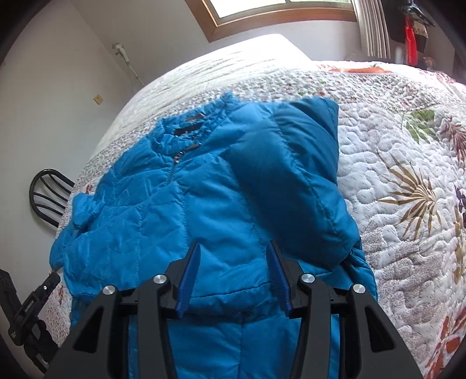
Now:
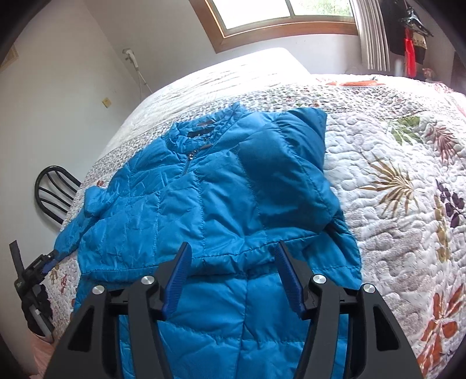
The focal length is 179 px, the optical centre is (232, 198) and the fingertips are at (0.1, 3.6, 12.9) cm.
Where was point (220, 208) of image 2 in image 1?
[207, 230]
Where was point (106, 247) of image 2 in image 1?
[91, 268]
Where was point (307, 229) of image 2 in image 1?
[318, 265]
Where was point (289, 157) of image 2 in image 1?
[295, 170]
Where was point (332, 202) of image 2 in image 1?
[349, 233]
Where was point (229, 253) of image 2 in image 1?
[217, 292]
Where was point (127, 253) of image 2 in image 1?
[110, 279]
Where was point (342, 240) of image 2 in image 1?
[358, 275]
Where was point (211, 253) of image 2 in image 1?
[194, 292]
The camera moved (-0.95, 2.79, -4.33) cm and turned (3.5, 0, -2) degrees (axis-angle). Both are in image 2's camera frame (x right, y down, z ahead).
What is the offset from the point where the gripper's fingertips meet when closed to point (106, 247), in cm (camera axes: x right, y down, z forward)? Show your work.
Same point in image 1: (91, 268)
Lens distortion: too large to triangulate
Estimated depth ~ 22.3 cm
Right of the camera ~ -19.9 cm
Down from the camera ~ 7.7 cm
Offset = (right, down, depth) - fingertips = (-19.9, 7.7, 22.3) - (0.1, 3.6, 12.9) = (-20.0, 4.1, 9.4) cm
Between the fingers? no
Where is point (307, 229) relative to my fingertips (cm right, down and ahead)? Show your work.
Same point in image 1: (318, 265)
Lens distortion: too large to triangulate
Estimated depth ~ 14.7 cm
Right of the camera ~ 6.6 cm
Down from the camera ~ 2.7 cm
Offset = (right, down, depth) - fingertips = (6.6, 2.7, 14.7) - (0.1, 3.6, 12.9) = (6.5, -0.9, 1.8) cm
Between the fingers? no
